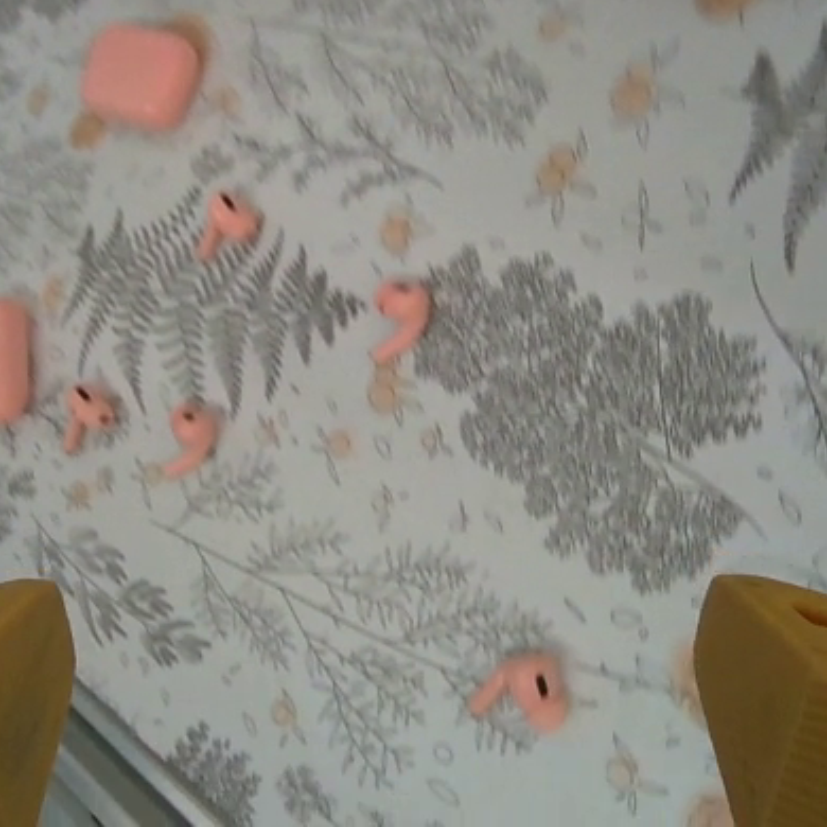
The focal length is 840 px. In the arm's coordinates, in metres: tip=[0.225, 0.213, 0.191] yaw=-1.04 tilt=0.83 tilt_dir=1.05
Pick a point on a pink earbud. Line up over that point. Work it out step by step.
Pink earbud: at (403, 302)
Where the gripper would land: (672, 557)
Offset right in the picture ≈ -0.080 m
Offset up in the picture ≈ 0.084 m
Picture right, in the arm's axes = (cos(yaw), sin(yaw)) = (cos(-1.04), sin(-1.04)) = (0.506, -0.862)
Picture up, in the arm's axes = (-sin(yaw), cos(yaw)) = (0.862, 0.506)
Move = offset right × picture right + offset up × picture up = -0.080 × (0.506, -0.862) + 0.084 × (0.862, 0.506) = (0.032, 0.111) m
Target = tip + move = (0.225, 0.213) + (0.032, 0.111) = (0.257, 0.324) m
Length of the move = √(0.032² + 0.111²) = 0.116 m
Already lined up (within 0.02 m)? 0.116 ≥ 0.02, so no
